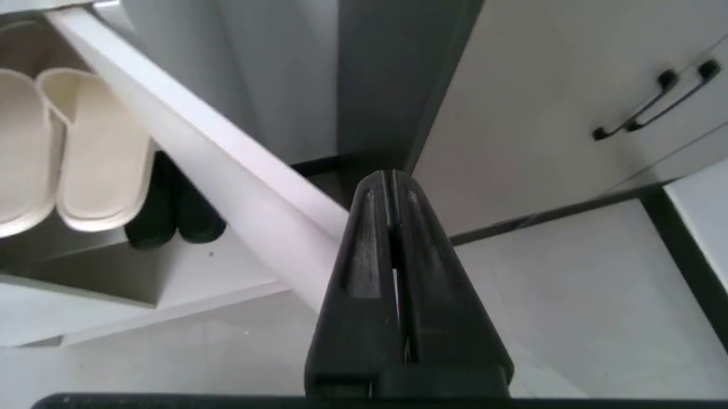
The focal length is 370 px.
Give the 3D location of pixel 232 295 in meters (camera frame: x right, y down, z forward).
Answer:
(-0.315, 0.233, 0.921)

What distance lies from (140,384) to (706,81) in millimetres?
1154

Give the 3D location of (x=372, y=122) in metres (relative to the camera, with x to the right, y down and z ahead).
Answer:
(0.017, -0.111, 0.518)

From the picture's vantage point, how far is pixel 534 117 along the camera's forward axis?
39.0cm

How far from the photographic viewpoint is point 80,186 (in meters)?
0.354

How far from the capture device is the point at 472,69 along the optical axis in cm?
28.6

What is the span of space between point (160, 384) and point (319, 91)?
772 mm

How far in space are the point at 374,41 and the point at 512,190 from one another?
1.149 feet

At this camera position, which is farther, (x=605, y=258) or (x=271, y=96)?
(x=605, y=258)

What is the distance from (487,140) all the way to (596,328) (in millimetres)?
862

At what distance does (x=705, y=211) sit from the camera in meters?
0.945

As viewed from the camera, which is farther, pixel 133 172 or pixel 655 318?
pixel 655 318

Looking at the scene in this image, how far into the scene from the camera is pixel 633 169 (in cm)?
74.0

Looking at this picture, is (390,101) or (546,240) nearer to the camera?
(390,101)

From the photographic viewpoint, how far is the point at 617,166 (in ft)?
2.212

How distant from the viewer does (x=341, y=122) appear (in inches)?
30.14

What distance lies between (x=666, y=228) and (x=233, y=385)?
1.248 meters

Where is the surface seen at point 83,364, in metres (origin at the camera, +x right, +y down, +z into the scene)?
(-0.659, 0.388, 0.884)

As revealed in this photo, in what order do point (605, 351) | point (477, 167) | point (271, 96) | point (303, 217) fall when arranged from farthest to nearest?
point (605, 351), point (271, 96), point (477, 167), point (303, 217)

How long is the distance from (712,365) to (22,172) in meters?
1.486

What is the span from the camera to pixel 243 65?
2.050 ft

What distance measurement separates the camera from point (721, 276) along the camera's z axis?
0.956m

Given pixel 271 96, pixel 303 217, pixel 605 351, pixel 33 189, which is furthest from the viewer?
pixel 605 351
